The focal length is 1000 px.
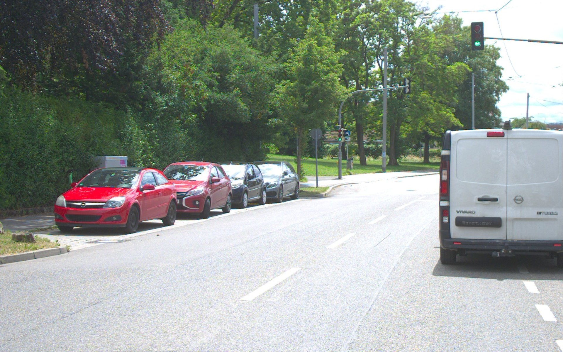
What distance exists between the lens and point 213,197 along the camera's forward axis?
2671 cm

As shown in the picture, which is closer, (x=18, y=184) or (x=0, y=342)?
(x=0, y=342)

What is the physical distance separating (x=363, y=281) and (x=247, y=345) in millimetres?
4396

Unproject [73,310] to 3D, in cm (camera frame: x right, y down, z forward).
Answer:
(-210, 140, 1024)

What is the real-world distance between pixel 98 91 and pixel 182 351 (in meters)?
27.3

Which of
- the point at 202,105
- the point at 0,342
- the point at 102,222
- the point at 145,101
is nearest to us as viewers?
the point at 0,342

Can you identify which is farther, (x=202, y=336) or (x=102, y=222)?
(x=102, y=222)

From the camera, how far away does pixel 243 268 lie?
13784 millimetres

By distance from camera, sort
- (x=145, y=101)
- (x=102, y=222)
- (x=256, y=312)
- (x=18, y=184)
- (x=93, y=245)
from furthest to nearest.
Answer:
1. (x=145, y=101)
2. (x=18, y=184)
3. (x=102, y=222)
4. (x=93, y=245)
5. (x=256, y=312)

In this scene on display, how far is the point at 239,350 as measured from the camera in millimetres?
8012

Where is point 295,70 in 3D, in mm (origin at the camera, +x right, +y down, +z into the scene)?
(784, -5018, 50003)

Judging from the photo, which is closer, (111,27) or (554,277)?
(554,277)

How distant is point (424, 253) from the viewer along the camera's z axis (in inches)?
638

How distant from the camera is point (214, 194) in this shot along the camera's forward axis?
88.4 ft

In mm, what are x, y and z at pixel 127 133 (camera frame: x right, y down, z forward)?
(-4981, -1256, 32951)

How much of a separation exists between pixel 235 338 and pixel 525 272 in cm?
634

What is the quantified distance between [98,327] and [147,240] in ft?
34.2

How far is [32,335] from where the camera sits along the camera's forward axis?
874cm

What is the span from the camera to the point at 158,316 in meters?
9.61

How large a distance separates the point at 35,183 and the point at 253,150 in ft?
67.6

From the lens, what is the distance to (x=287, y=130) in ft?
152

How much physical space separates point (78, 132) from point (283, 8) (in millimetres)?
25063

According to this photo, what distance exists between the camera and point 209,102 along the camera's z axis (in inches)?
1491
